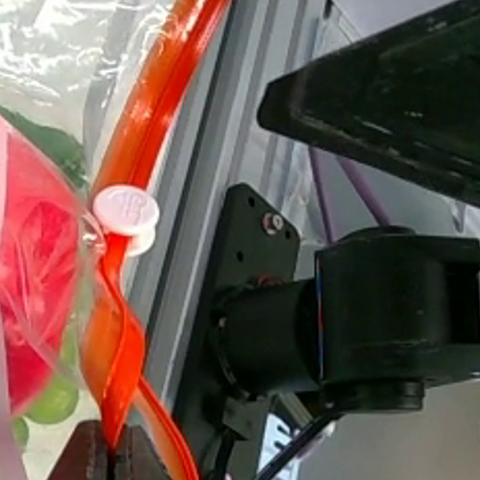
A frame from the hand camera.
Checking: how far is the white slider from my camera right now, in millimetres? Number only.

161

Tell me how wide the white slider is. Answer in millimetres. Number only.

12

